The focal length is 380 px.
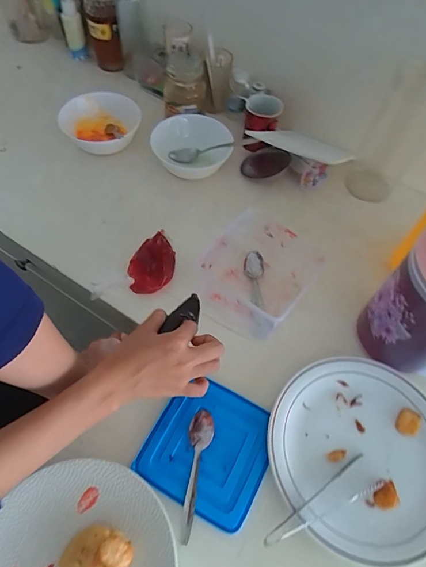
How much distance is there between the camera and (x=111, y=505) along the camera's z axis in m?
0.401

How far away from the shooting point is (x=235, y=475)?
42.6cm

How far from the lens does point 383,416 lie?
1.541 ft

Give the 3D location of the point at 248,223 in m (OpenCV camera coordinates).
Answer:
(0.052, -0.089, 0.557)

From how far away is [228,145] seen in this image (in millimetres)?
658

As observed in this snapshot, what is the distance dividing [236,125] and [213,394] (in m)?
0.533

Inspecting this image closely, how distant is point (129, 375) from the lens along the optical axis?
35.8cm

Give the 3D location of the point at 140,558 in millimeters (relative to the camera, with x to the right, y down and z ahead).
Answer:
(-73, 277, 379)

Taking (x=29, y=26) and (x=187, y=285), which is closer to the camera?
(x=187, y=285)

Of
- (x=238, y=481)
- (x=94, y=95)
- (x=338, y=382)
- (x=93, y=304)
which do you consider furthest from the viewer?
(x=94, y=95)

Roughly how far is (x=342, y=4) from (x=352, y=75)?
0.433 ft

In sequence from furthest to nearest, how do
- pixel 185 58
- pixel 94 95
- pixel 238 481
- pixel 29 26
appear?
1. pixel 29 26
2. pixel 94 95
3. pixel 185 58
4. pixel 238 481

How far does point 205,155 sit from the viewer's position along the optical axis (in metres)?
0.669

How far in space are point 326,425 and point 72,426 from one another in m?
0.296

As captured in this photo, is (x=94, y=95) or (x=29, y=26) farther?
(x=29, y=26)

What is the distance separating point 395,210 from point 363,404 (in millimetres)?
359

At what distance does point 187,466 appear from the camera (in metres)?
0.431

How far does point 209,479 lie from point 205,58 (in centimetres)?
69.3

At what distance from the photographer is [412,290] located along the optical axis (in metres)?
0.402

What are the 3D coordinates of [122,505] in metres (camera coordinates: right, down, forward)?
(-0.096, 0.236, 0.400)

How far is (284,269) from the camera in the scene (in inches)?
22.62

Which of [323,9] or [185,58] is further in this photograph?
[185,58]

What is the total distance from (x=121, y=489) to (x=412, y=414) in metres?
0.357
